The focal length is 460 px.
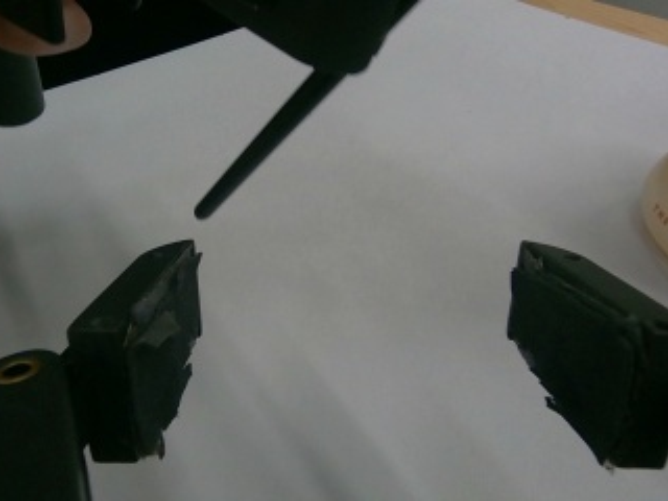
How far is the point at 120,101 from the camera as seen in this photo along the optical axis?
0.35 metres

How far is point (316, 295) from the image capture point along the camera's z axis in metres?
0.22

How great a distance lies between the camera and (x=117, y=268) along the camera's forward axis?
0.770 feet

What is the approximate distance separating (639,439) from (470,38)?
1.266 feet

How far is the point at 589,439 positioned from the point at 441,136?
24.4cm

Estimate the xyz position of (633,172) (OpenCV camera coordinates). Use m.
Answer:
(0.169, -0.044, 0.263)

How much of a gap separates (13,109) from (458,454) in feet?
0.64

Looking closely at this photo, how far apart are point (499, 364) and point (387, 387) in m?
0.05

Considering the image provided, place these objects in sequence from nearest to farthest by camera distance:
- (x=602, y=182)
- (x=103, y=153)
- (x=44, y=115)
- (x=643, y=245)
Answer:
(x=643, y=245)
(x=602, y=182)
(x=103, y=153)
(x=44, y=115)

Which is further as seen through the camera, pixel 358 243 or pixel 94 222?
pixel 94 222

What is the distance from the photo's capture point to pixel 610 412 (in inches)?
2.88

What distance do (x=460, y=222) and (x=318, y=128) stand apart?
124 mm

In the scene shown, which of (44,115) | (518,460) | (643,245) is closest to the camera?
(518,460)

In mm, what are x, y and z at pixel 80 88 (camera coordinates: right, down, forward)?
(-213, -136, 368)

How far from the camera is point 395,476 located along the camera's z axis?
16.1 centimetres

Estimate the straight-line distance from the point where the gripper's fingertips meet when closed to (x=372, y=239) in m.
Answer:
0.13

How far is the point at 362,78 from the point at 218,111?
11.5 cm

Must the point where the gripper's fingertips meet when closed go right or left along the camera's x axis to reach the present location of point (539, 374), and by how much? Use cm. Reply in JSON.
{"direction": "right", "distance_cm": 3.8}

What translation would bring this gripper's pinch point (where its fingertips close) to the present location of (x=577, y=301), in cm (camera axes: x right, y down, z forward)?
(3.9, 0.2, -3.2)

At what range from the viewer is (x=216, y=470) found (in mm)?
165

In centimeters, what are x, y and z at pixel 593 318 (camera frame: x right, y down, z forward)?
(4.2, 1.1, 7.6)

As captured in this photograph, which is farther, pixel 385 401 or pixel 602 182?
pixel 602 182

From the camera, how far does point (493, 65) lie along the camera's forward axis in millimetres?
355

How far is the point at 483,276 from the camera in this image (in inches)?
8.61

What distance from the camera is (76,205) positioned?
0.27 metres

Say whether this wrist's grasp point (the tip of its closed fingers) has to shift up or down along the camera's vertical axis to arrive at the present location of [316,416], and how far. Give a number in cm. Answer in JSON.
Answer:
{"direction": "down", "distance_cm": 5.8}
